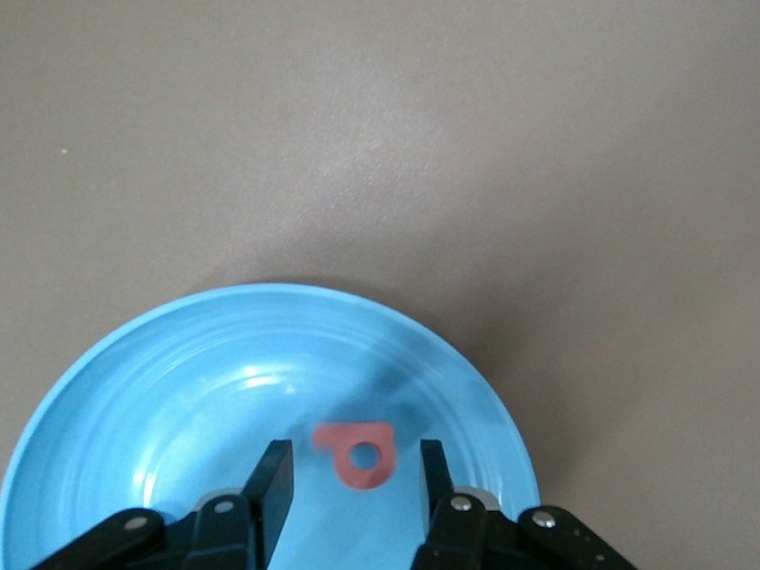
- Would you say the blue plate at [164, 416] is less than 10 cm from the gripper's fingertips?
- yes
